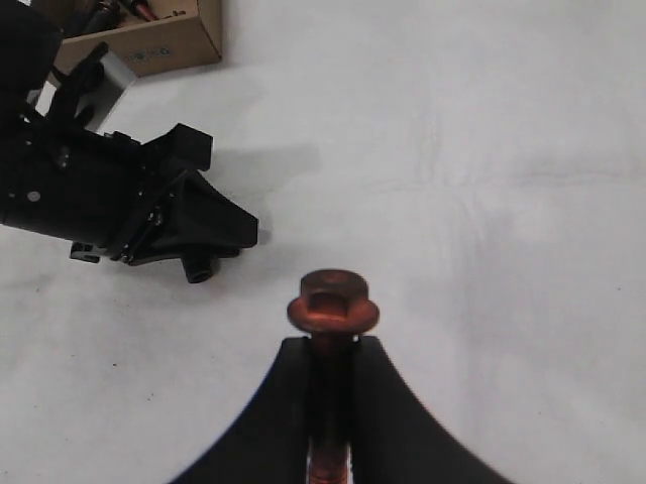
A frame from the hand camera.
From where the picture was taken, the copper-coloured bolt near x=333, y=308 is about 0.10m away.
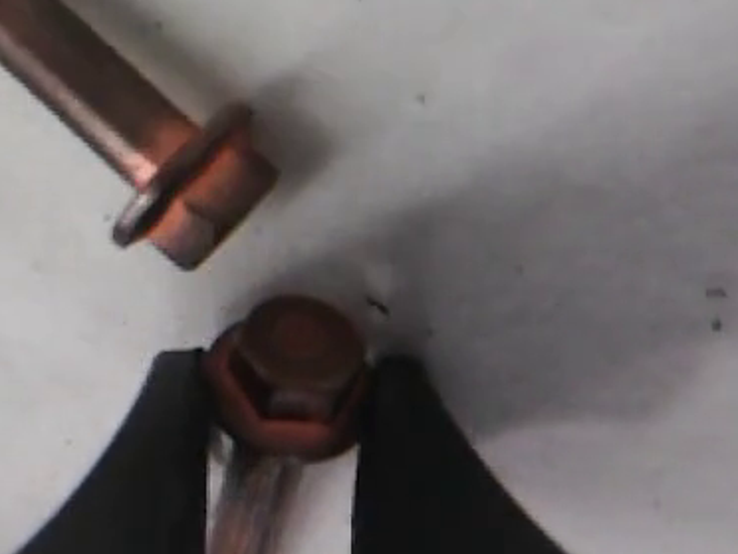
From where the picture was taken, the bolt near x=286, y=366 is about 0.10m away.
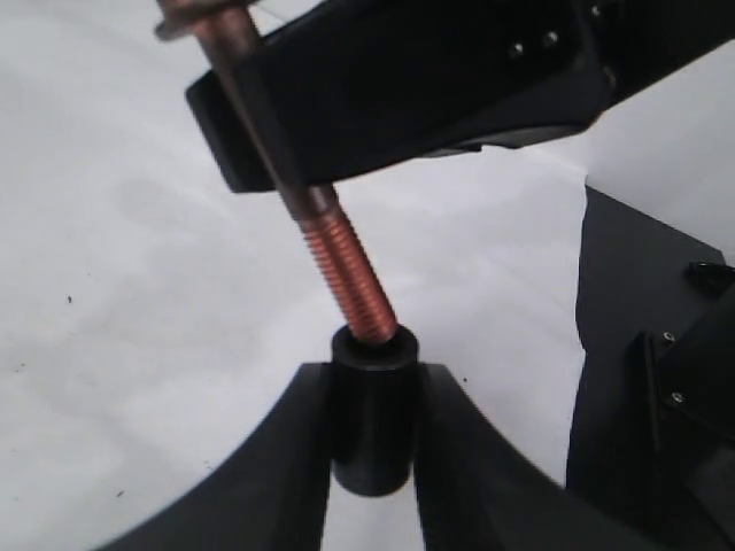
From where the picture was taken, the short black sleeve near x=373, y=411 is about 0.10m away.
